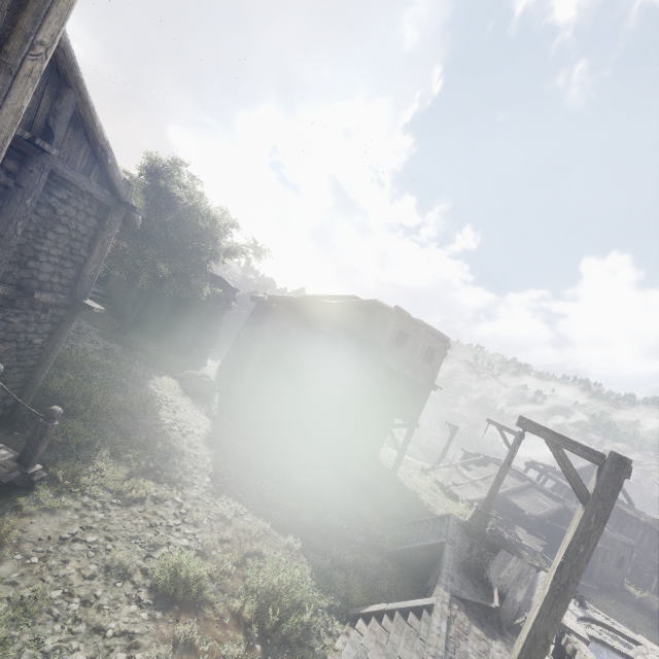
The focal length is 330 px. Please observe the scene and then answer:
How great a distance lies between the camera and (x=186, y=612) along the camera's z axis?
6.35 metres

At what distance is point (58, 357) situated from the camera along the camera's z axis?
486 inches

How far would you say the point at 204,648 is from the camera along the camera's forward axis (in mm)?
5844

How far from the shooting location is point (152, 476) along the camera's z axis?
9766mm

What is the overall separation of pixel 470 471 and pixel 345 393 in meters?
16.6

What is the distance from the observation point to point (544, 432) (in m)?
5.37

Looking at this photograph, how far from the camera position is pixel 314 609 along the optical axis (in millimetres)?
7871

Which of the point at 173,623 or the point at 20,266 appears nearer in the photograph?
the point at 173,623

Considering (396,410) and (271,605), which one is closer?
(271,605)

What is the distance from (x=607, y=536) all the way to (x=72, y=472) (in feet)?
95.1

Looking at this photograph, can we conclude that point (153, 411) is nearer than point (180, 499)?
No

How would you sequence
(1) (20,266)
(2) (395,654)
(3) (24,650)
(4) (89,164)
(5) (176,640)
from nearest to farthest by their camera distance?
(3) (24,650) < (5) (176,640) < (2) (395,654) < (1) (20,266) < (4) (89,164)

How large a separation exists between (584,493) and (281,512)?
9244 millimetres

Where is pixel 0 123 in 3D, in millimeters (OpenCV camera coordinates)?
(-3898, -2446, 3904)

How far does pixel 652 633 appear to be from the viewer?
17984 millimetres

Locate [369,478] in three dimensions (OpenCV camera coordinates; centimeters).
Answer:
(206, 775, 1716)

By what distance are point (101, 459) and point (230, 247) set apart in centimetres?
1627

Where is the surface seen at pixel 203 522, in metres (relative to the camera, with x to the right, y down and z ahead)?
(-3.34, 5.11, 8.72)

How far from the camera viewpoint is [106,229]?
28.9 ft

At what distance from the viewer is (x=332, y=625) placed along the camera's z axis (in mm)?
7715

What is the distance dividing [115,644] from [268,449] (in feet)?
36.0

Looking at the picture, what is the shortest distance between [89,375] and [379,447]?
54.2 feet

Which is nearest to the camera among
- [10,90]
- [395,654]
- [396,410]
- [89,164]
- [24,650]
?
[10,90]
